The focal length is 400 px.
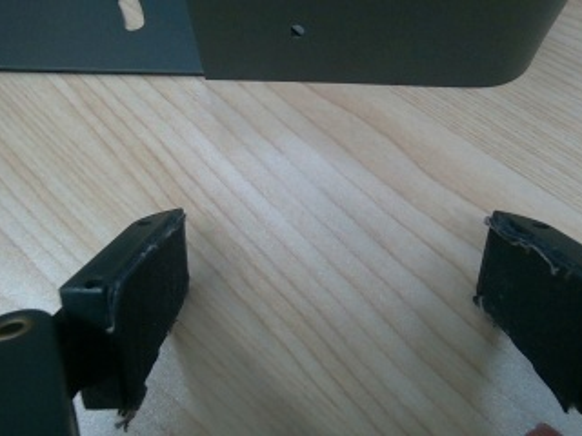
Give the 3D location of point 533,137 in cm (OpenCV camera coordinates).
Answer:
(7.8, -2.6, 12.5)

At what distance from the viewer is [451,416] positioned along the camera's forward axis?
89 millimetres

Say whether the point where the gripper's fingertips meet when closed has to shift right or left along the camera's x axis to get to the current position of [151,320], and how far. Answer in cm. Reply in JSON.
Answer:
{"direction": "left", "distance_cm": 3.5}

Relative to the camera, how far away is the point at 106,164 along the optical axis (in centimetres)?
12.2

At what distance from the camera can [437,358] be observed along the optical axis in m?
0.10

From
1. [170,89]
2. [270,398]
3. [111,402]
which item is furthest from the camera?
[170,89]

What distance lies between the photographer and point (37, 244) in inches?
4.33

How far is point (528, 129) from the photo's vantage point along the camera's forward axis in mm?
127

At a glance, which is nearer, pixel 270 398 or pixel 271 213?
pixel 270 398

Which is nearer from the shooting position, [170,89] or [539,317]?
[539,317]

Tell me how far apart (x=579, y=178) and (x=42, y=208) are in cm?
16.0

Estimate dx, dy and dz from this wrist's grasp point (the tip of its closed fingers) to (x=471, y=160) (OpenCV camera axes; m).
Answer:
(0.046, -0.024, 0.009)

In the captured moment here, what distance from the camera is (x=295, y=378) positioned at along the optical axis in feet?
0.30

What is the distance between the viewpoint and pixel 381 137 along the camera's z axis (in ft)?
0.41

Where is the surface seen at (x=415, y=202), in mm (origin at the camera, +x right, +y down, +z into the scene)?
(36, -5, 115)

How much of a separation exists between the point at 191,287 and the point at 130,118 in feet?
0.21

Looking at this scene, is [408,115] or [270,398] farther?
[408,115]

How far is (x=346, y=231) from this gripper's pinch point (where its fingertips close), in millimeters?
7

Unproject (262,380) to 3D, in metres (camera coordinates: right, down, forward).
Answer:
(-0.007, 0.038, 0.093)

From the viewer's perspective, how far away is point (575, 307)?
0.199ft

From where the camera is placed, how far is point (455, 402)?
9.0 cm

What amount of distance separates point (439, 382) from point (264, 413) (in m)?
0.04

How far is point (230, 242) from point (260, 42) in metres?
0.07

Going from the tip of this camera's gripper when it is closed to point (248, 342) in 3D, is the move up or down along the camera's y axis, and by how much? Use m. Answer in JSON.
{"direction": "down", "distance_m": 0.024}

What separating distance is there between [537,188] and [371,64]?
0.06 metres

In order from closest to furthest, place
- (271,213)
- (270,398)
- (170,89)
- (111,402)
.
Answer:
(111,402) → (270,398) → (271,213) → (170,89)

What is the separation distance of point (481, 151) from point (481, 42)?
0.111 feet
